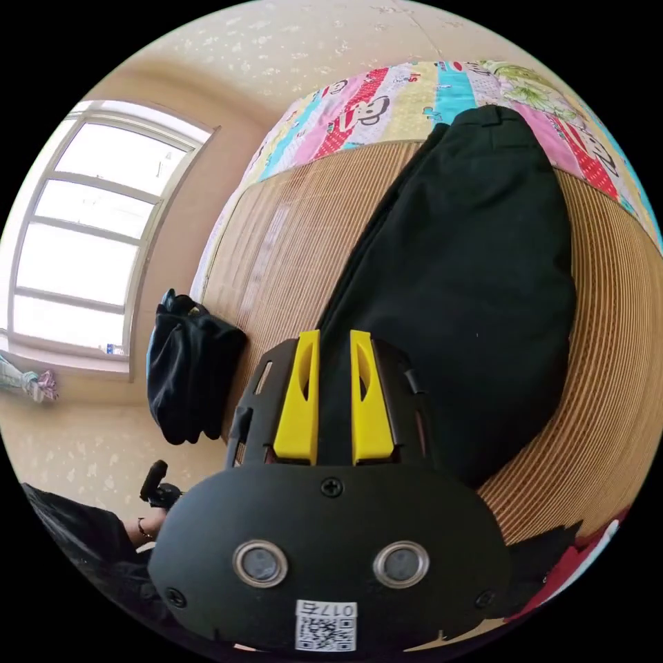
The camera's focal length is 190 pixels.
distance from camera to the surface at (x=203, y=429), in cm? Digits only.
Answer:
39.4
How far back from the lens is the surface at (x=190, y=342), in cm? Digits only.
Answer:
36.0
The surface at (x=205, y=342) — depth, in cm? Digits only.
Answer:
34.9
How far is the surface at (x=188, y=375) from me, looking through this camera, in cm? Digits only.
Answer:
34.2
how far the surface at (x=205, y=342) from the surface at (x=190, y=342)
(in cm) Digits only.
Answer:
5.3
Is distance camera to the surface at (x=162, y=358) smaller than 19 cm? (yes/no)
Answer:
no
